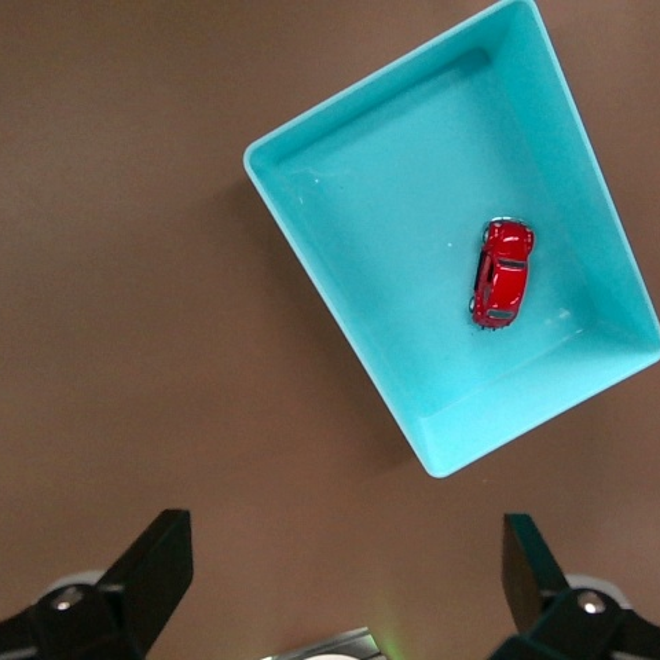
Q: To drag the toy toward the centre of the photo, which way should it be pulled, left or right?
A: left
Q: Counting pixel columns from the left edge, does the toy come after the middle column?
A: yes
